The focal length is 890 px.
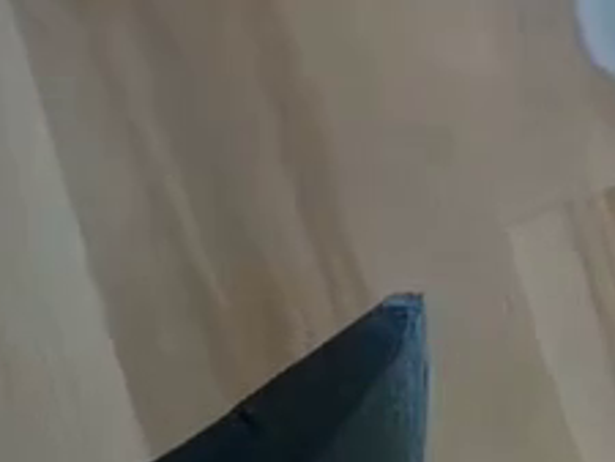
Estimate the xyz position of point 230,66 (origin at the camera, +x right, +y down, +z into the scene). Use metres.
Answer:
(-0.016, -0.037, 0.207)

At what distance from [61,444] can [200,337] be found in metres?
0.03

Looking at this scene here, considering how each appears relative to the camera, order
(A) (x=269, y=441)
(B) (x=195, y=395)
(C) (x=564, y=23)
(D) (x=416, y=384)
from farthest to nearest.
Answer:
(C) (x=564, y=23) → (B) (x=195, y=395) → (D) (x=416, y=384) → (A) (x=269, y=441)

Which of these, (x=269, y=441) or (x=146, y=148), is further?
(x=146, y=148)

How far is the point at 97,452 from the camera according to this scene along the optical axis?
7.59 inches

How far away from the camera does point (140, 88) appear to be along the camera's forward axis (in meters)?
0.20

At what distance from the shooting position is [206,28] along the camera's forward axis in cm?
20.7

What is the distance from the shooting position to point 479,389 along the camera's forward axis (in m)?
0.20

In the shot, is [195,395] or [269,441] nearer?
[269,441]

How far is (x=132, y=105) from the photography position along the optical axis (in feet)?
0.67

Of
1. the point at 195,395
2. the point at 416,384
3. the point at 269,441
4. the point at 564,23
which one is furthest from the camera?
the point at 564,23

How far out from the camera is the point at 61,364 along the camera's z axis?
0.20 meters

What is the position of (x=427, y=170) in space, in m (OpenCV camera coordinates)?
(0.028, -0.014, 0.208)

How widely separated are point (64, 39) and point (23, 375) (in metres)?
0.07

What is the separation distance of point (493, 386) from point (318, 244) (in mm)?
51

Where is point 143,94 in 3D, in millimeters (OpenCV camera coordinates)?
(-34, -30, 204)

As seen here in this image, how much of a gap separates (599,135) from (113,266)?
0.383 feet

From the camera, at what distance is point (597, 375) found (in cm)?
20.6

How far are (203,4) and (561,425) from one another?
12.7 centimetres

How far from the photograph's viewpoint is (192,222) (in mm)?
201

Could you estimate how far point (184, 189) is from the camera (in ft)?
0.66

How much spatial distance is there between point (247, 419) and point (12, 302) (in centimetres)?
12.8

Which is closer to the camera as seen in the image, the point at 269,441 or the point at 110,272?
the point at 269,441
